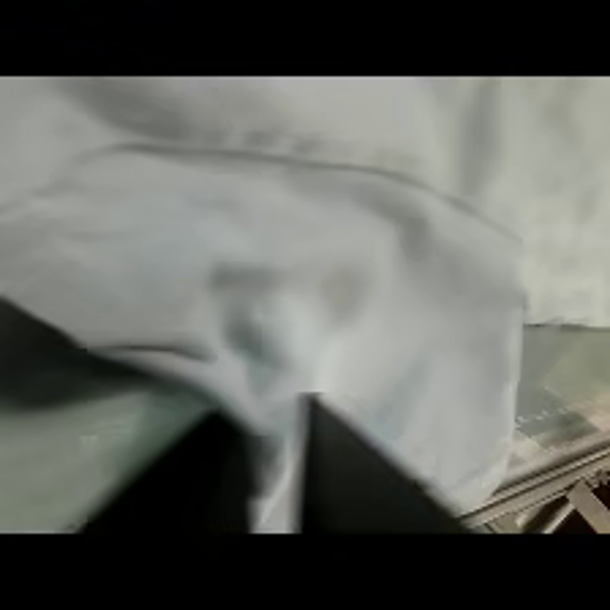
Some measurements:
the surface at (423, 145) distance from the surface at (535, 134)	5.2 cm
Distance (the surface at (290, 93), the surface at (608, 162))	15.9 cm
direct distance the surface at (565, 170)–the surface at (398, 140)	9.2 cm
